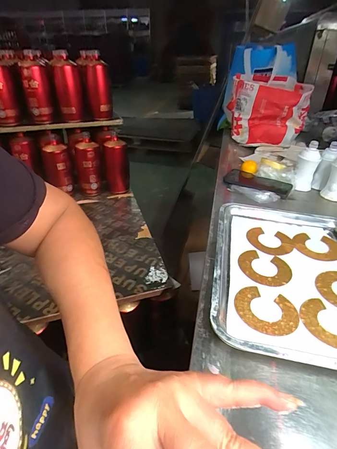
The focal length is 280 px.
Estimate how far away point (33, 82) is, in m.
0.893
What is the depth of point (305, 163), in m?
0.683
